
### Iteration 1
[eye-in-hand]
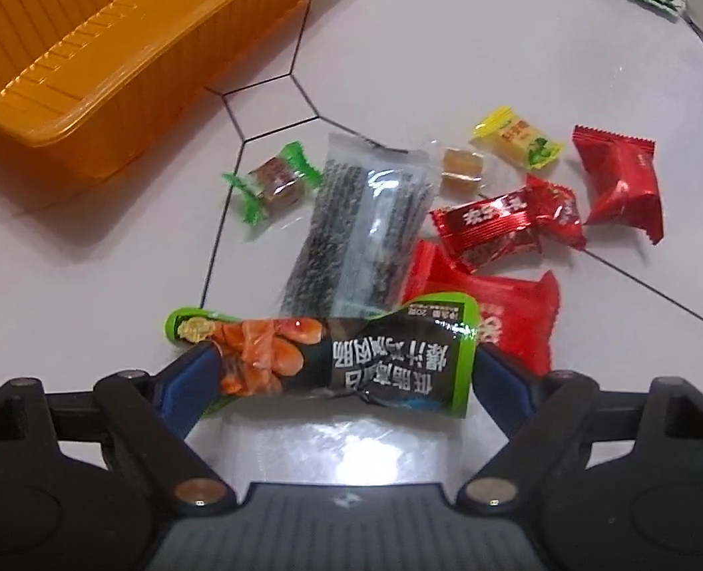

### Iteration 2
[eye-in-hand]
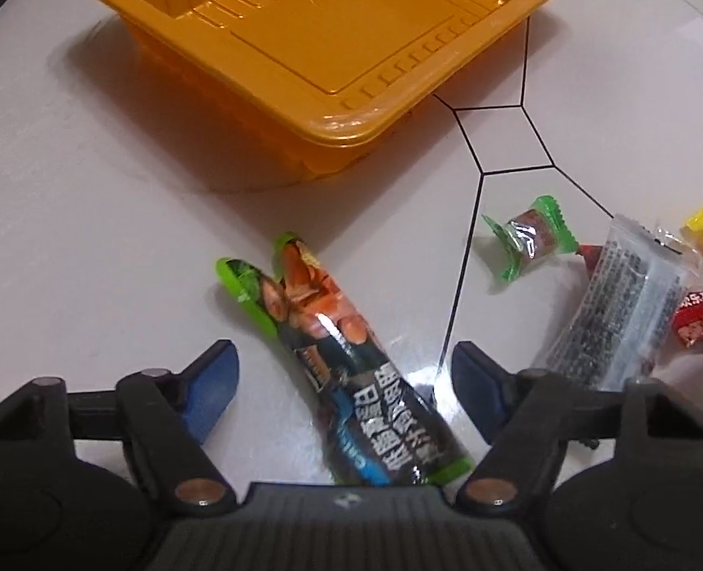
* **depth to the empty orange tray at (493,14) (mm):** 191
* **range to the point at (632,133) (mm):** 264
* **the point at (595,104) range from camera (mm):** 271
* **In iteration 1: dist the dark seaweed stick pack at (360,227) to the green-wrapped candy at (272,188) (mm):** 56
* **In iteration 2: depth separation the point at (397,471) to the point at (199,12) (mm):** 128
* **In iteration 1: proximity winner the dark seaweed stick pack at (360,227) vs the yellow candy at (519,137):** dark seaweed stick pack
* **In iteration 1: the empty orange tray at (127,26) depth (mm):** 313
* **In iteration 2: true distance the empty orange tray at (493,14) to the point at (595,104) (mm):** 121
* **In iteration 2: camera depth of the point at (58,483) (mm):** 61
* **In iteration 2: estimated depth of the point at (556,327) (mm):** 205
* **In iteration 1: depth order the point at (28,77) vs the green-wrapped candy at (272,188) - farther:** point at (28,77)
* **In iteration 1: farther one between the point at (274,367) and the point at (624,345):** point at (624,345)
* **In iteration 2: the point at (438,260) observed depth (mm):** 214
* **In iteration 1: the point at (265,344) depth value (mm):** 168
